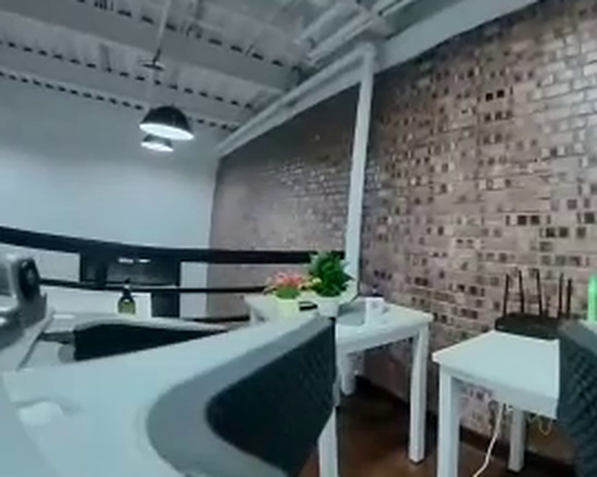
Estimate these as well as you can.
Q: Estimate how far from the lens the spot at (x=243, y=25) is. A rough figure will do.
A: about 2.9 m
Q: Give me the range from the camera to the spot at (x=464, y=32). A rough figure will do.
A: about 1.5 m
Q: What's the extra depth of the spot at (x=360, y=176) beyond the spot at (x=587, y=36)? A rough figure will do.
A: about 1.4 m
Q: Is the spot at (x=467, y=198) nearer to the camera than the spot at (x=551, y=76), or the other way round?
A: the spot at (x=551, y=76)
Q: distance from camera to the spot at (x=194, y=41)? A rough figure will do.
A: about 3.2 m
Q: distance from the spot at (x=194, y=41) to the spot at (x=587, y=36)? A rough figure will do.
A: about 3.5 m
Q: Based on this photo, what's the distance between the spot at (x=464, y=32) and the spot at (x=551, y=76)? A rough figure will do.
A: about 0.7 m
